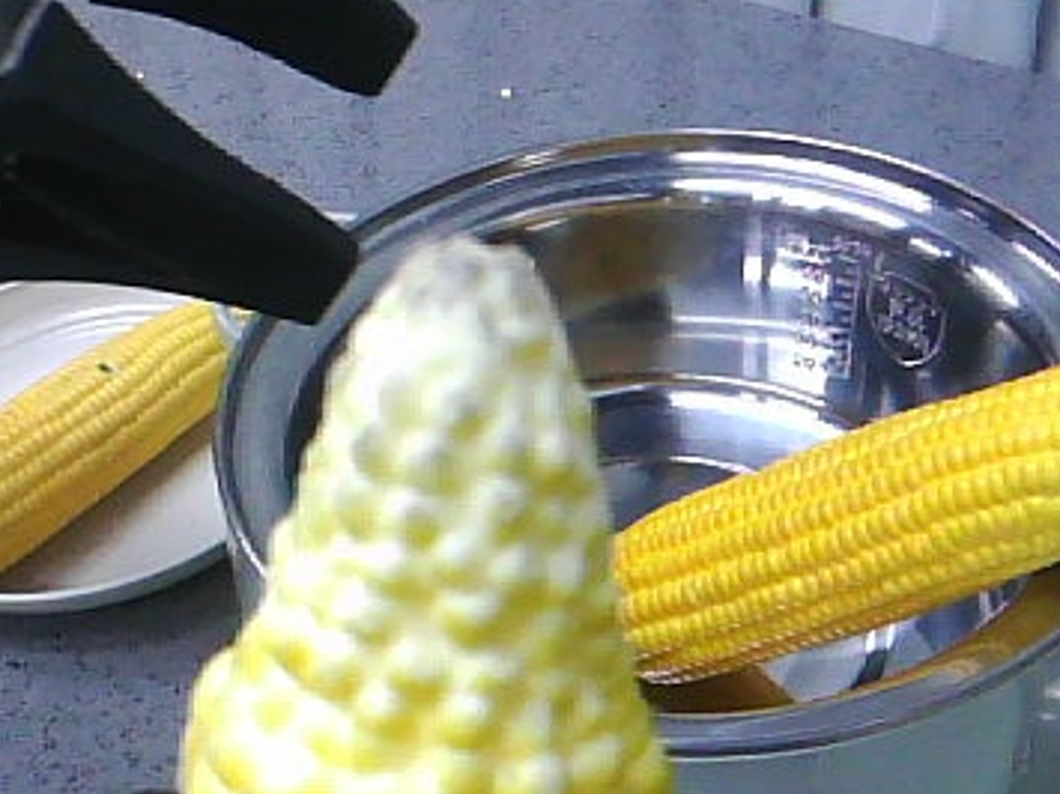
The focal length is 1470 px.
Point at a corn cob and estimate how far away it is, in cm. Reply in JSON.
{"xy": [49, 455], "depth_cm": 52.0}
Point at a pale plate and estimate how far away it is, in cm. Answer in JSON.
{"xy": [7, 335], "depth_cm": 62.6}
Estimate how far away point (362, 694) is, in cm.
9.8
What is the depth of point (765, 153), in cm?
44.8
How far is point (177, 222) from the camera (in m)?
0.271
